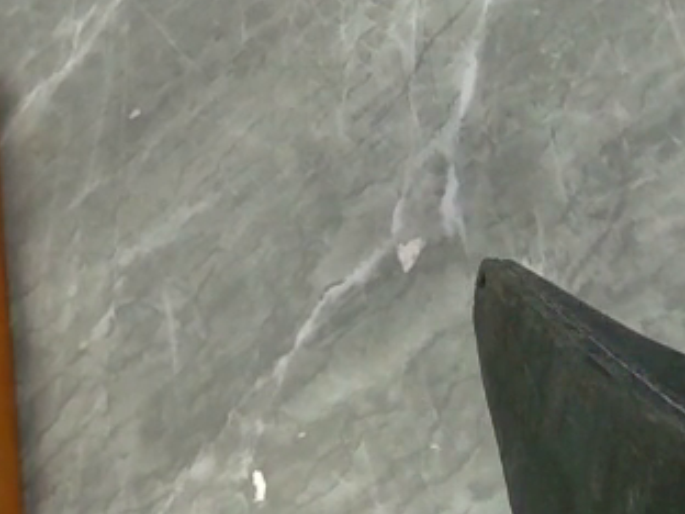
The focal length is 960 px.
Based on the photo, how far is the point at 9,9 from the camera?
0.42 m

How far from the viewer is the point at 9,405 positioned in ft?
1.02

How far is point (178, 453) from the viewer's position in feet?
0.91

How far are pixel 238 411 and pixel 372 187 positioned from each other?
7.5 centimetres

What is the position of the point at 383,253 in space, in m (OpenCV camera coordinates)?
(0.010, -0.002, 0.274)

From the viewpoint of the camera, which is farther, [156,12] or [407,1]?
[156,12]

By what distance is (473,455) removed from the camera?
0.783ft

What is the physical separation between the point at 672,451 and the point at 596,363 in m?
0.02

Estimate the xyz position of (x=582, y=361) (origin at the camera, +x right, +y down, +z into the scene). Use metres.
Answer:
(0.025, 0.011, 0.108)

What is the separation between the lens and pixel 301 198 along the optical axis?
295mm

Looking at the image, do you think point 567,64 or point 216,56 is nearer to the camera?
point 567,64

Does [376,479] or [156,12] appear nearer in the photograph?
[376,479]

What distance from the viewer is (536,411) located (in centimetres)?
12.5

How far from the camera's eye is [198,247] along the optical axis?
0.31m

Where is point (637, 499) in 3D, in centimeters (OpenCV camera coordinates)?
(2.7, 2.3, 9.7)

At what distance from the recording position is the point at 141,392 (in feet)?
0.96

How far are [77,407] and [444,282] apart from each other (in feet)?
0.41

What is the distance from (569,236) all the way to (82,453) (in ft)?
0.52

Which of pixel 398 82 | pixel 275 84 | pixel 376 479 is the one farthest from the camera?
pixel 275 84

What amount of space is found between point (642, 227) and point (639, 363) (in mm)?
145

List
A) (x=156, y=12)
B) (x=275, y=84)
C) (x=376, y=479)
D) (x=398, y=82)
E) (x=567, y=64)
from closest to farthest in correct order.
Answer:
(x=376, y=479) < (x=567, y=64) < (x=398, y=82) < (x=275, y=84) < (x=156, y=12)

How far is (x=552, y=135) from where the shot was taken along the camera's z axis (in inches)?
10.41

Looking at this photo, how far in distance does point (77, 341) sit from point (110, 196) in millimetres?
55
